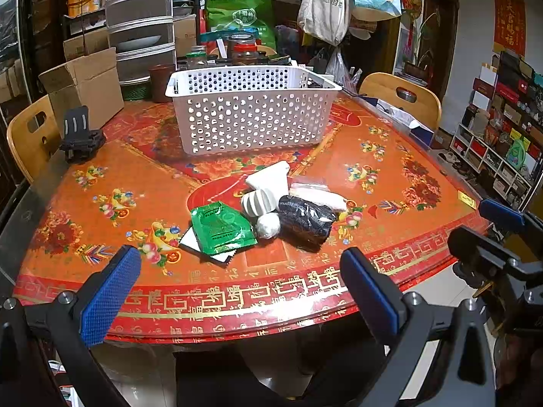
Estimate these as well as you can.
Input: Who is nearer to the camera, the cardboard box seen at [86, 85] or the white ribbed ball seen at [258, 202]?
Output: The white ribbed ball
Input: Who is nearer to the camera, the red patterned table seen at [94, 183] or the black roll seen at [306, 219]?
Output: The black roll
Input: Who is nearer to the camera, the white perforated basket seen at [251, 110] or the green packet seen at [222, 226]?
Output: The green packet
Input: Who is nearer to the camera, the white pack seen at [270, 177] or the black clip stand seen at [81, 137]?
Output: The white pack
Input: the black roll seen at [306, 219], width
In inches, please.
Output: 1.8 in
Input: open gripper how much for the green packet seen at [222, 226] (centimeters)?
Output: 6.4 cm
